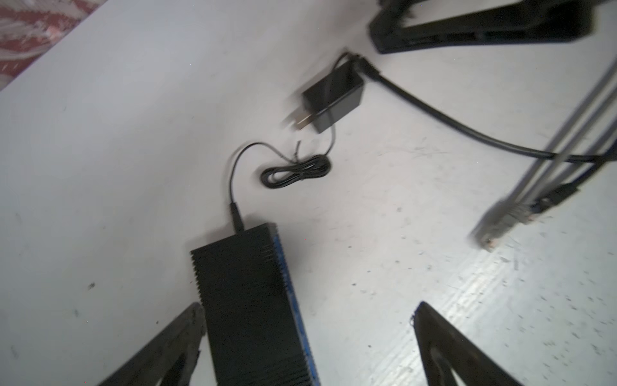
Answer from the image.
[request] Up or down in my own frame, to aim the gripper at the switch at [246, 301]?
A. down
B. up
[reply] A
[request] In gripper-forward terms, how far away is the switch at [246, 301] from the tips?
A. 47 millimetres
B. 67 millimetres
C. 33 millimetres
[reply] A
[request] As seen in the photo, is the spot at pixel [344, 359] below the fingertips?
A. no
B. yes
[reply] B
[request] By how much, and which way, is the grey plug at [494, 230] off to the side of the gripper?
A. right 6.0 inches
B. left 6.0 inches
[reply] A
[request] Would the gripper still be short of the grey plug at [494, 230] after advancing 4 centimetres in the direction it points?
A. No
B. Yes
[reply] B
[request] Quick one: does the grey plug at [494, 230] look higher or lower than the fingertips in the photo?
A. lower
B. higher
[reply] B
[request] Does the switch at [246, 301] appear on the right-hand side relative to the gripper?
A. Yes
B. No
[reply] B
